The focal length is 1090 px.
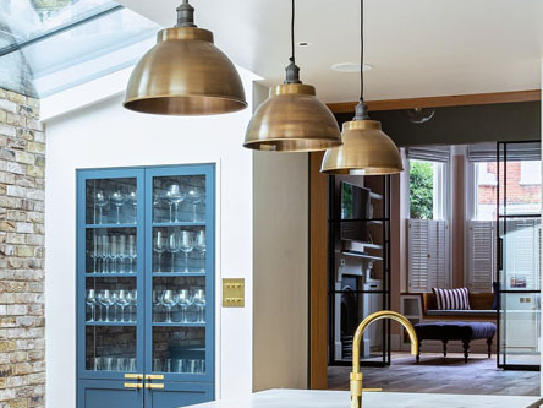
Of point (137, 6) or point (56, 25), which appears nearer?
point (137, 6)

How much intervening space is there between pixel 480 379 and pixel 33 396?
5.10 m

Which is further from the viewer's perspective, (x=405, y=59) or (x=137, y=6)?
(x=405, y=59)

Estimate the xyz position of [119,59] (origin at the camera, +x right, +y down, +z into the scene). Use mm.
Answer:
(-923, -864, 6693)

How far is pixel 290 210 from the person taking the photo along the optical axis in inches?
283

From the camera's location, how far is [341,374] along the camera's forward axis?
32.4 feet

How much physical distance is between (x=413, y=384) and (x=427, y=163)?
23.5ft

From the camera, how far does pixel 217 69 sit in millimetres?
2614

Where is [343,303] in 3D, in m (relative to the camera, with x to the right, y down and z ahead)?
(0.66, 0.92, 10.14)

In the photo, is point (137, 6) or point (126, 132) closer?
point (137, 6)

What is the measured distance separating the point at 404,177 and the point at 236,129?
945cm

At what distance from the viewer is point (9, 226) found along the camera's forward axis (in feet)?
21.5

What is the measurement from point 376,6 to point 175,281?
2332mm

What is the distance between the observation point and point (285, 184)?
7.13 meters

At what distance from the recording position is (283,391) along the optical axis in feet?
15.3

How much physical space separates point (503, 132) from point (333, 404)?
4.95 m

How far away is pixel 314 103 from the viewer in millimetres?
3337

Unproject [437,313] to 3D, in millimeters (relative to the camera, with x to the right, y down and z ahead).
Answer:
(2227, 1472, 14718)

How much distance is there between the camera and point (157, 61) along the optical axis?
262 centimetres

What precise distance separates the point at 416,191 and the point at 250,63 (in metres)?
10.1

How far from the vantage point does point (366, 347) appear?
40.6 ft
